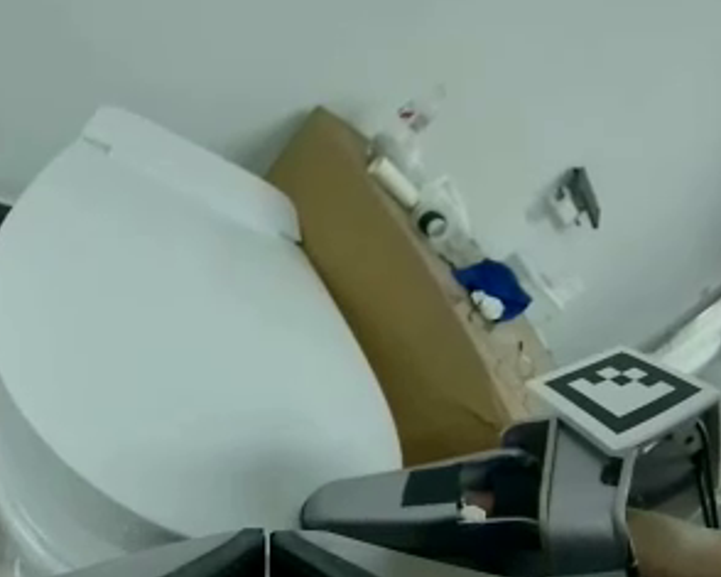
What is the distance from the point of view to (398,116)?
0.839 m

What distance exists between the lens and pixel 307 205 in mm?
718

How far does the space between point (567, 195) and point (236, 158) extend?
1.119m

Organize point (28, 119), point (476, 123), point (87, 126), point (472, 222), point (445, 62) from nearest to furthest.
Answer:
point (87, 126), point (28, 119), point (445, 62), point (476, 123), point (472, 222)

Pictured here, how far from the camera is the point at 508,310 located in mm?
681

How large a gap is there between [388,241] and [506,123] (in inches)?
30.06

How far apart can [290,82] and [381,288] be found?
550 mm

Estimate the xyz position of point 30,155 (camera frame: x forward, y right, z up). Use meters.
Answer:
(0.621, -0.710, 0.340)

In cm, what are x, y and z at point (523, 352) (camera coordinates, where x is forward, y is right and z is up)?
(67.9, 30.1, -10.8)

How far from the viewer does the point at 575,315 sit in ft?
7.208

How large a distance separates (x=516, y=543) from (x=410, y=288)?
0.397 m

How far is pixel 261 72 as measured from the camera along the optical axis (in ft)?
2.443

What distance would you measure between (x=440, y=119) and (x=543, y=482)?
1.023 m

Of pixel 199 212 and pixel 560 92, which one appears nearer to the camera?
pixel 199 212

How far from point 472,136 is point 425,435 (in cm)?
91.9

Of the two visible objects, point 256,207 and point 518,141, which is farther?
point 518,141

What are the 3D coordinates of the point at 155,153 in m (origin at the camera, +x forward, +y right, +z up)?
(0.511, -0.303, 0.222)

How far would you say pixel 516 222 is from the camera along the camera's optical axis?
1402 millimetres

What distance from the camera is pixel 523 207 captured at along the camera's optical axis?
1.355m

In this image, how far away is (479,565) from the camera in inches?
4.90

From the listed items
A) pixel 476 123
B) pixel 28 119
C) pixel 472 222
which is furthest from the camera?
pixel 472 222

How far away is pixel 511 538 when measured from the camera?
0.117 meters

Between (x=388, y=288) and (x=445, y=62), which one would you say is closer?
(x=388, y=288)
